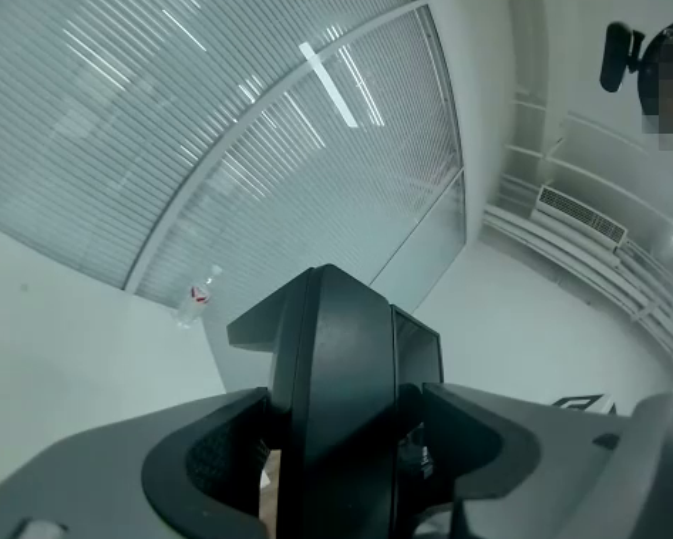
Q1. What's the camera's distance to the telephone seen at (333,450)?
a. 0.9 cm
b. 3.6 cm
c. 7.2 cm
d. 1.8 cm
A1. c

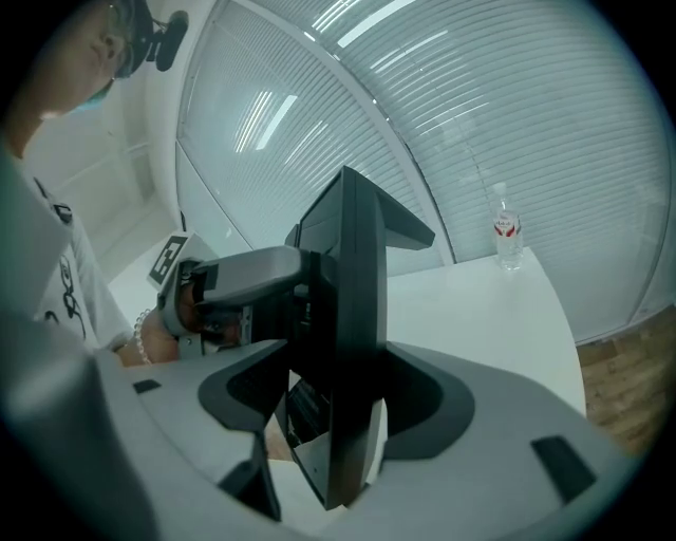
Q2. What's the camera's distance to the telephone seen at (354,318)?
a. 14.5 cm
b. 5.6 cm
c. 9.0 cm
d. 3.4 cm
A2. c

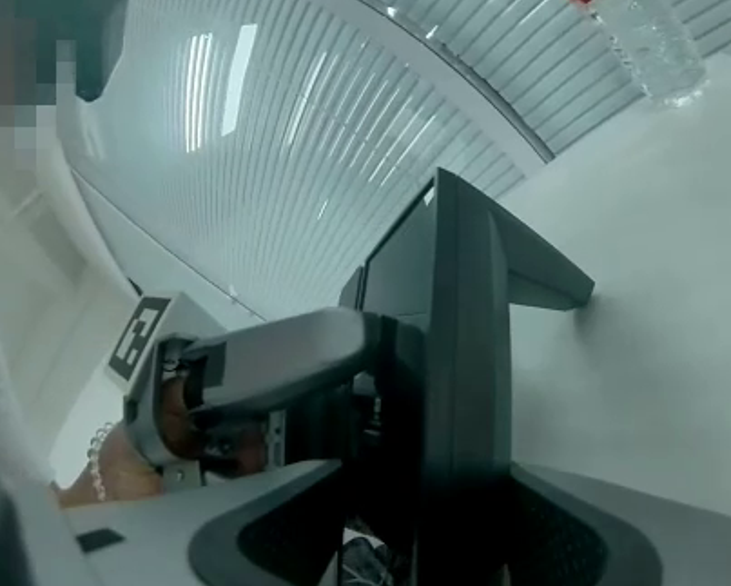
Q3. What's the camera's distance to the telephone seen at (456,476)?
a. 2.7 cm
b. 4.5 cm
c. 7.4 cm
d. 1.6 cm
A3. c

